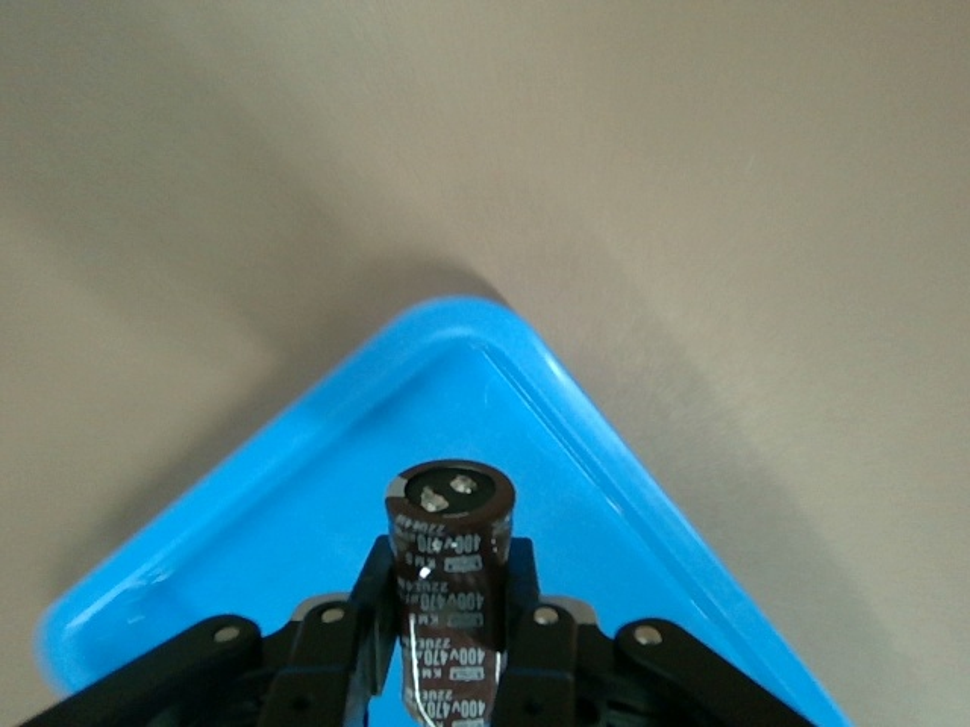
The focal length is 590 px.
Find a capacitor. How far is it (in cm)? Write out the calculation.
Location: (449, 506)
Endpoints: (399, 593), (503, 593)
Size in the image = 503 - 399 = 104 px
Real size ≈ 2.3 cm
Distance from the camera = focal length * real size / size in the image = 590 * 2.3 / 104 = 13.0 cm
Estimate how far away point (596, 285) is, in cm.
24.1
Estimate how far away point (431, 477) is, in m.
0.138
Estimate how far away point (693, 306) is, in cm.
24.4
